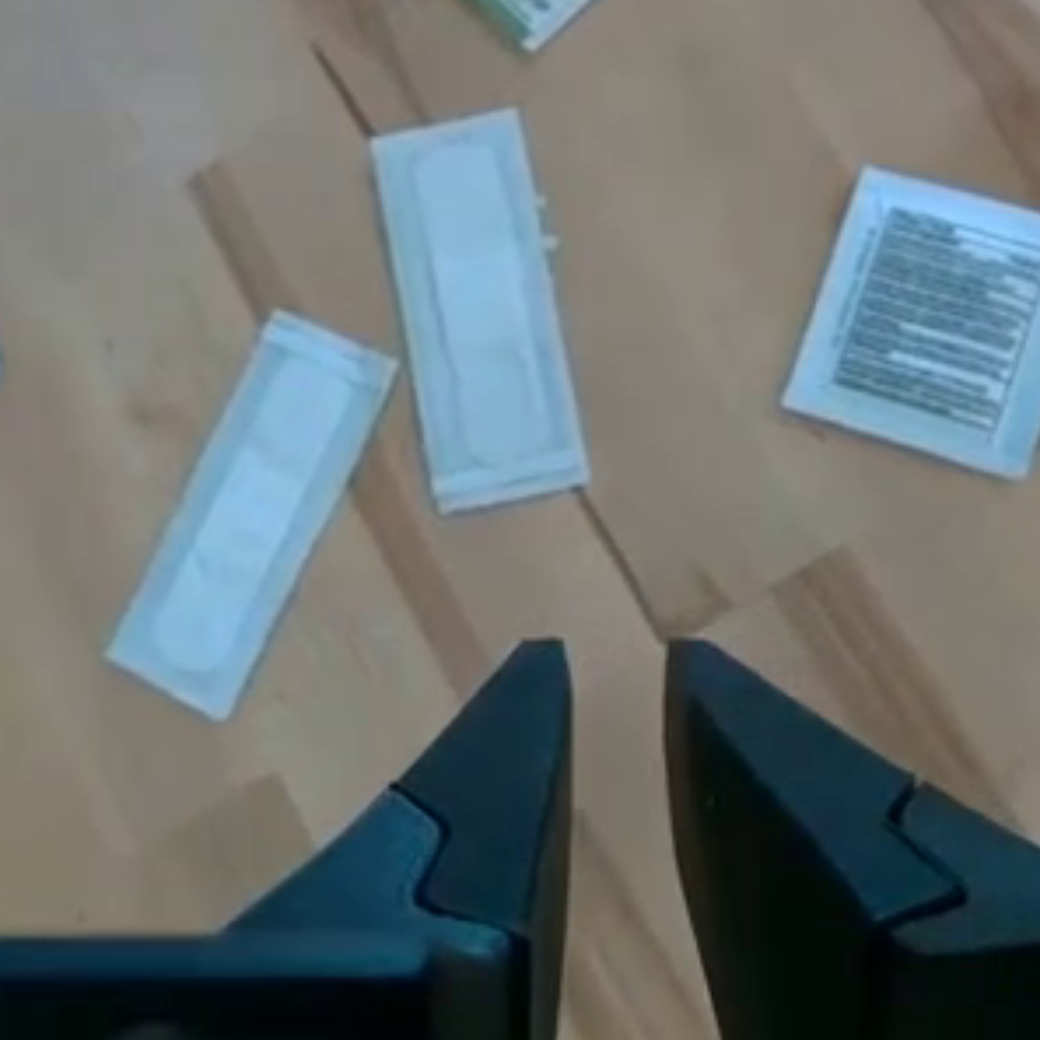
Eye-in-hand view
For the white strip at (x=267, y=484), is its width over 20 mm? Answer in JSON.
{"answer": true}
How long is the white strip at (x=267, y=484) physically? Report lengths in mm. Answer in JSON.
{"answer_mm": 90}
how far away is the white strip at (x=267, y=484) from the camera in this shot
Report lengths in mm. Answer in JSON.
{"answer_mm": 260}
